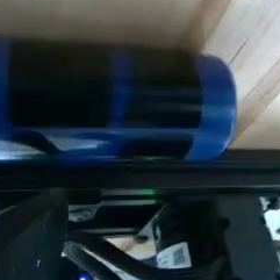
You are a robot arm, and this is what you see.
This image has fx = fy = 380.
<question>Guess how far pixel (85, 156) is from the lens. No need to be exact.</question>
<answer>11 centimeters</answer>
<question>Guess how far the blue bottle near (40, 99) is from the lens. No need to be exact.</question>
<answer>9 centimeters</answer>
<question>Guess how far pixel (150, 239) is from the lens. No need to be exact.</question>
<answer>21 centimeters</answer>
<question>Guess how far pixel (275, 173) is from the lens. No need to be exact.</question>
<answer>19 centimeters</answer>
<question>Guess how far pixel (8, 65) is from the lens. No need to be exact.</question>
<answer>9 centimeters</answer>
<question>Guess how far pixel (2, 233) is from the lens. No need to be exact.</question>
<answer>8 centimeters</answer>
